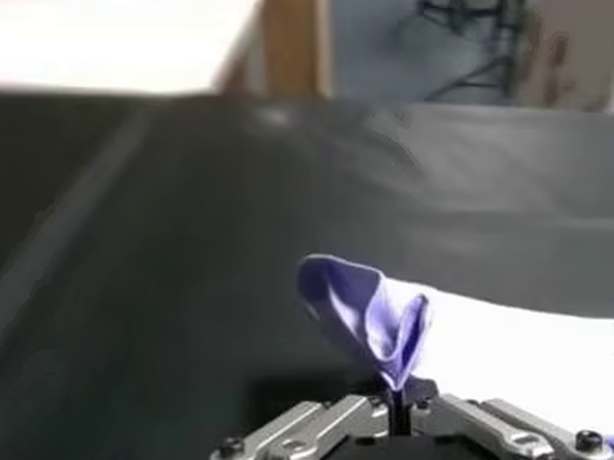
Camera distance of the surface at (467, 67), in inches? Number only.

110

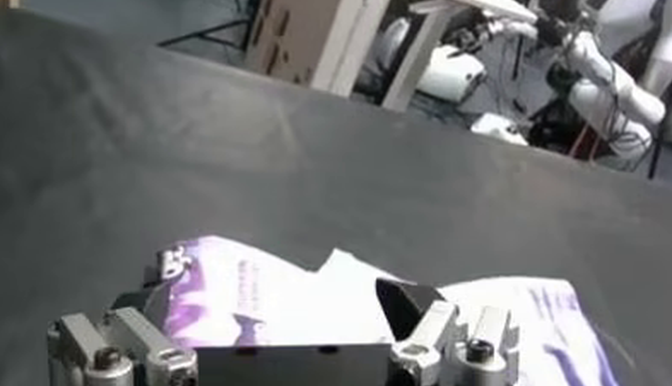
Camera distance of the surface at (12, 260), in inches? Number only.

12

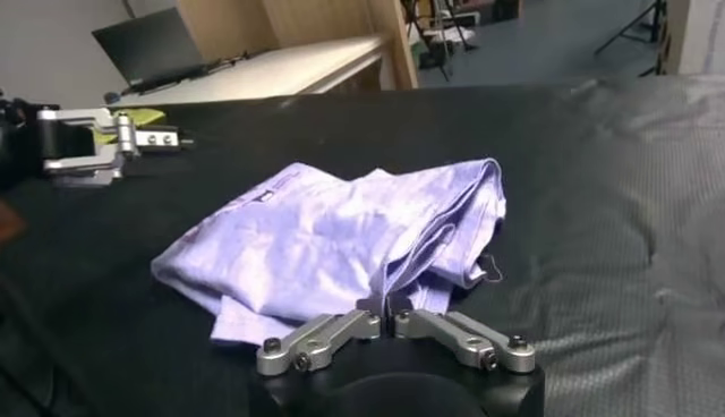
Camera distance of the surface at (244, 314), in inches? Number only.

10

